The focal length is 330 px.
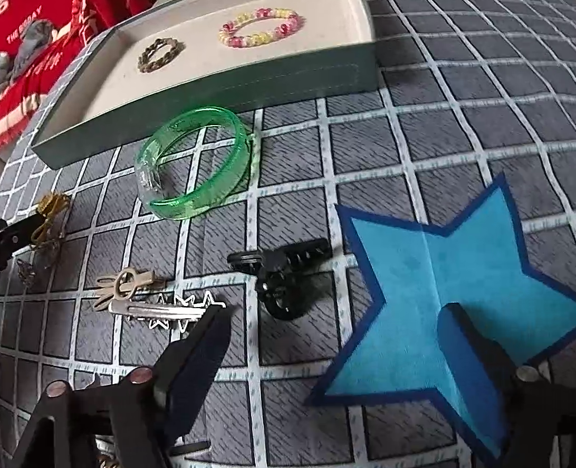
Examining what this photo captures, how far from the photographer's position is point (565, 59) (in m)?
0.159

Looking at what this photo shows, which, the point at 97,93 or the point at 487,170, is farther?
the point at 97,93

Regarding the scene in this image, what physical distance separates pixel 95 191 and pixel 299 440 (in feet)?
0.679

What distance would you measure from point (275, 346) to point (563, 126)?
0.203 metres

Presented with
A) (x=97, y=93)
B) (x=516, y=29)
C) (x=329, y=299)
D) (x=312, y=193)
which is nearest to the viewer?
(x=329, y=299)

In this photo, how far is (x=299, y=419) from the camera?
11.2 cm

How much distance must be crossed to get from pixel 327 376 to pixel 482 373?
0.207ft

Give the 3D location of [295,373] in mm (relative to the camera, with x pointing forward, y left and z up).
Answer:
(121, -2, -55)

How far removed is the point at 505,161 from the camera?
0.136m

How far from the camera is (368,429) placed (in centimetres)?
10.4

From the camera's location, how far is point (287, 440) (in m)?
0.109

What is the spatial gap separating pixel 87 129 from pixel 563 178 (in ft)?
1.013

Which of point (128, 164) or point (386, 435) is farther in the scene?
point (128, 164)

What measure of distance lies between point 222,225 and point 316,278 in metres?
0.056

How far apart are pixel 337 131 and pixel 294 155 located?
0.092 feet

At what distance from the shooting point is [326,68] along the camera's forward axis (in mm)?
166

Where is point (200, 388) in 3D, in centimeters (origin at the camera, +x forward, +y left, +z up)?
(8.6, 2.7, -4.5)

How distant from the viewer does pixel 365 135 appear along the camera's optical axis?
0.165 metres

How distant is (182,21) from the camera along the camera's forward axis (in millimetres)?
313

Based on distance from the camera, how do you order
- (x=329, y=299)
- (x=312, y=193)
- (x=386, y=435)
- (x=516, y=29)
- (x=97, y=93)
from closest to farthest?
(x=386, y=435) → (x=329, y=299) → (x=312, y=193) → (x=516, y=29) → (x=97, y=93)

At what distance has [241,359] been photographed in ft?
0.423

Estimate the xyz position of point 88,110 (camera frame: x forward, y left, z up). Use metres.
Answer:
(0.271, 0.210, 0.123)
